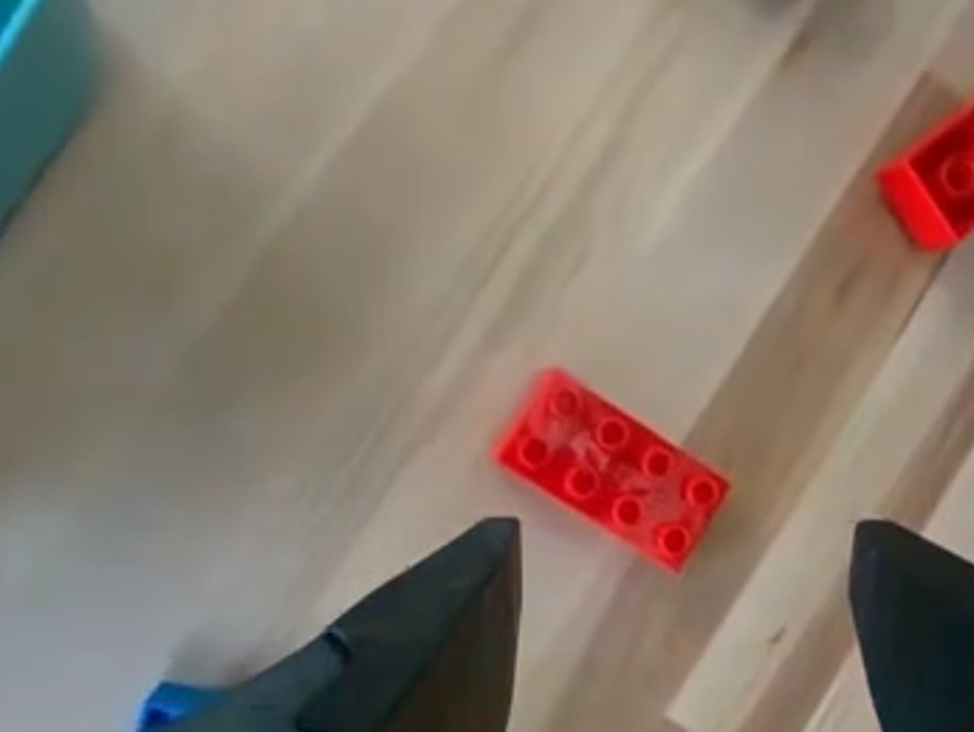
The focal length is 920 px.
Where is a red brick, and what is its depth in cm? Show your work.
Position in the image: (614, 464)
Opposite edges: (516, 409), (703, 531)
Apparent span = √((703 - 516)² + (531 - 409)²) = 223 px
Physical span ≈ 6.7 cm
Distance = focal length · physical span / apparent span = 920 · 6.7 / 223 = 27.6 cm
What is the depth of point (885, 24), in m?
0.308
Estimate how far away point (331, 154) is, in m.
0.265
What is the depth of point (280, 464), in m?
0.261
